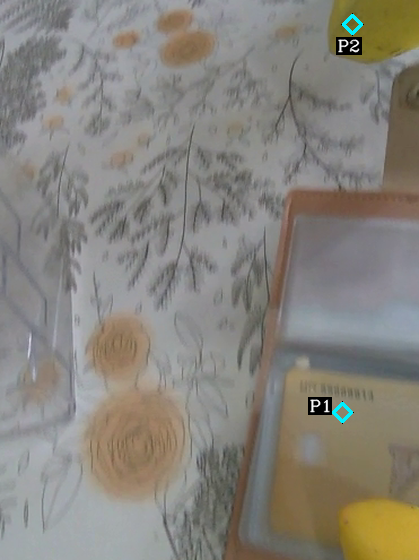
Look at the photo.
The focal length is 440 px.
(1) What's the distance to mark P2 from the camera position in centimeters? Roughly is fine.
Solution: The depth is 8 centimeters.
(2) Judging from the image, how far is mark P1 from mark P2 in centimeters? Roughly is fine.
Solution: Roughly 12 centimeters.
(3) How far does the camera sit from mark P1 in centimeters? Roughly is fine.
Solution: Roughly 15 centimeters.
